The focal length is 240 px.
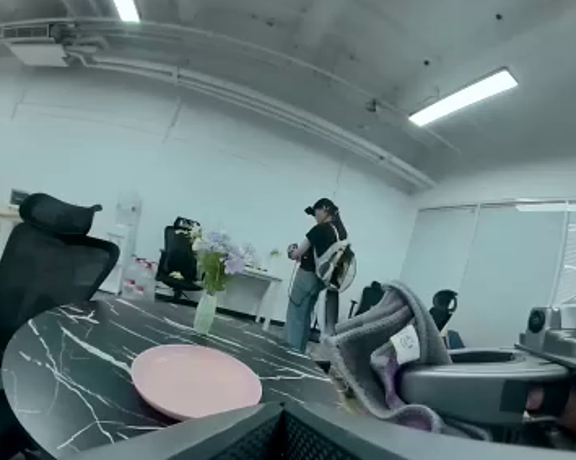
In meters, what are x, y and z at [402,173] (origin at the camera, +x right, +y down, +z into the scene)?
(1.653, -0.865, 3.457)

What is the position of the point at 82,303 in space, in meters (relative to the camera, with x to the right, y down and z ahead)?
(-0.625, 0.195, 0.583)

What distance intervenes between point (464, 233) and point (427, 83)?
1.795 metres

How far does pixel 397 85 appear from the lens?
275.6 cm

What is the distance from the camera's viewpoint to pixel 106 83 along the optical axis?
278.5cm

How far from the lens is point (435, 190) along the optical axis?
3381 mm

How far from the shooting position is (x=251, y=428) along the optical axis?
71 millimetres

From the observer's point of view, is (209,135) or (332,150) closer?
(209,135)

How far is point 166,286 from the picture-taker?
261.6 centimetres

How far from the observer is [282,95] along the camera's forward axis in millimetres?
3069

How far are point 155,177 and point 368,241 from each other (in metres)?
3.079

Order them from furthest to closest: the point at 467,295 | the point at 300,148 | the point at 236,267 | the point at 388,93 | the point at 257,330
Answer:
the point at 300,148 → the point at 388,93 → the point at 467,295 → the point at 257,330 → the point at 236,267

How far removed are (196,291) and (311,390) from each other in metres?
2.476

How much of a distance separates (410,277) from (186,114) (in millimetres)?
3846

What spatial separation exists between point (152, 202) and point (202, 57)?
1947mm

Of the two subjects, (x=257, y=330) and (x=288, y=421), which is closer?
(x=288, y=421)

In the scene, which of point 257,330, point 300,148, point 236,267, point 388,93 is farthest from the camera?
point 300,148

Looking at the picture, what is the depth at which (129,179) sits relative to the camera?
2819mm

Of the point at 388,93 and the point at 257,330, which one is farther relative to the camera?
the point at 388,93

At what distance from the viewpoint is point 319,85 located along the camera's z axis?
119.79 inches

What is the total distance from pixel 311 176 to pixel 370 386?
11.504 feet

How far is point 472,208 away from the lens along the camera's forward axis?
2648 millimetres

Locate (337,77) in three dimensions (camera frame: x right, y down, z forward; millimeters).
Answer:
(549, -1718, 2606)
